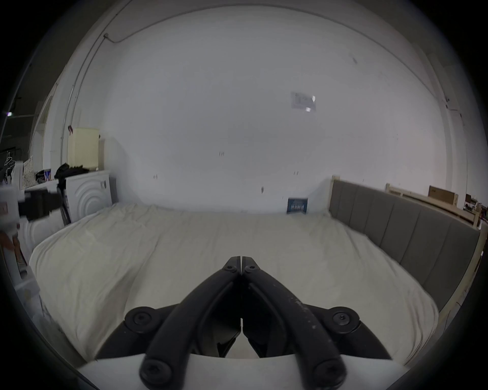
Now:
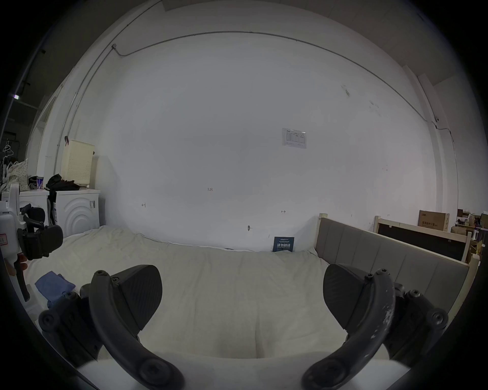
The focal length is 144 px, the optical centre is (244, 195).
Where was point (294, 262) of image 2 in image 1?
[309, 222]
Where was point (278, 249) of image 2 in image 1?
[292, 211]
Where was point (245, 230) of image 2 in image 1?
[258, 192]
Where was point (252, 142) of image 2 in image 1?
[261, 105]
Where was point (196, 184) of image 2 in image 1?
[207, 150]
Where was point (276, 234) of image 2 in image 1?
[290, 195]
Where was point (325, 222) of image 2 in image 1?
[338, 184]
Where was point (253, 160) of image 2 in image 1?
[264, 122]
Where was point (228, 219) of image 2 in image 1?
[241, 182]
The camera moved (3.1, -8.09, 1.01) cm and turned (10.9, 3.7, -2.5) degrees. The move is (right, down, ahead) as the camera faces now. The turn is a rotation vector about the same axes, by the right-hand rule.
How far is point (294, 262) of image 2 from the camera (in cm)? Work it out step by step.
Match in image 1: (309, 222)
Lens distortion: too large to triangulate
Estimated depth ~ 89.8 cm
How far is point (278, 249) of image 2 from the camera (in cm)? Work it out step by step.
Match in image 1: (292, 211)
Lens distortion: small
Without the rotation = (292, 211) rotated by (-10.9, -3.7, 2.5) degrees = (282, 241)
Shift in y = 241 - 249 = -8 px, too small to triangulate
Estimated depth ~ 116.8 cm
